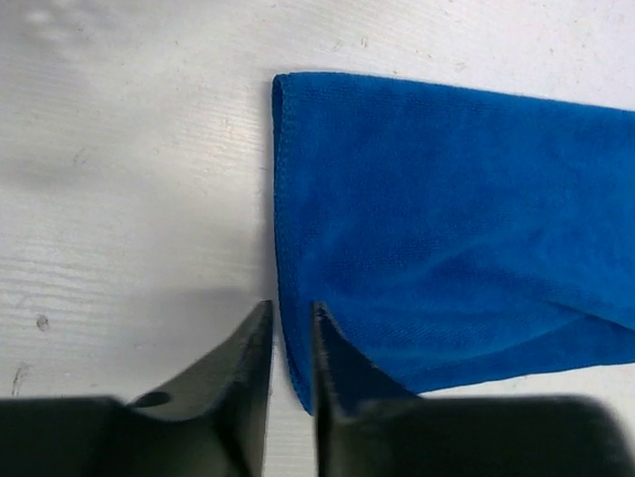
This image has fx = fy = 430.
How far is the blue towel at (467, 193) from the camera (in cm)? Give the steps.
Real size: about 14.6 cm
Edges: (467, 89), (467, 383)
Size in pixels = 383 - 89 = 294 px
Distance = focal length * real size / size in pixels = 430 * 14.6 / 294 = 21.4 cm
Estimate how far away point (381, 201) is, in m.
0.189
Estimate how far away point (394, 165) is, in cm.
18.9
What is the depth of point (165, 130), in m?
0.160
